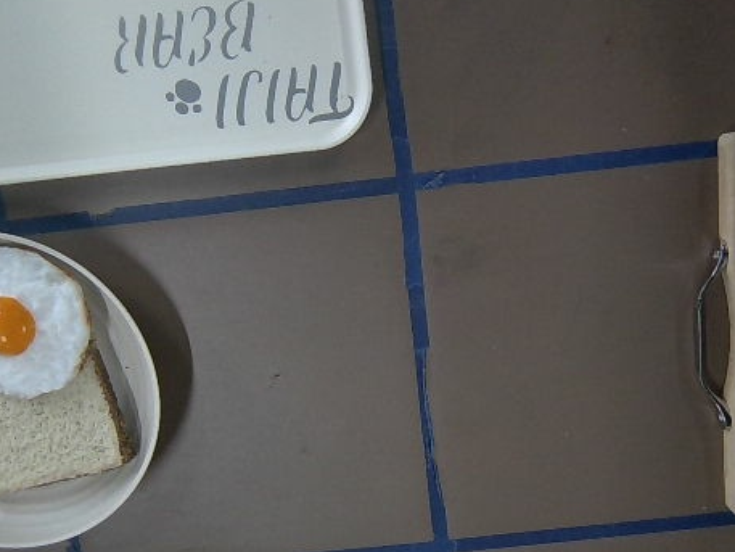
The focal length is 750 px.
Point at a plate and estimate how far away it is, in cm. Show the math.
Pixel: (45, 515)
Edge pixels: (27, 240), (27, 546)
Size in the image = 546 - 240 = 306 px
True size ≈ 19.2 cm
Depth = focal length · true size / size in the image = 750 · 19.2 / 306 = 47.1 cm
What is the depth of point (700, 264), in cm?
45.4
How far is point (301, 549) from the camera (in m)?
0.50
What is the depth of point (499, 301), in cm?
45.8
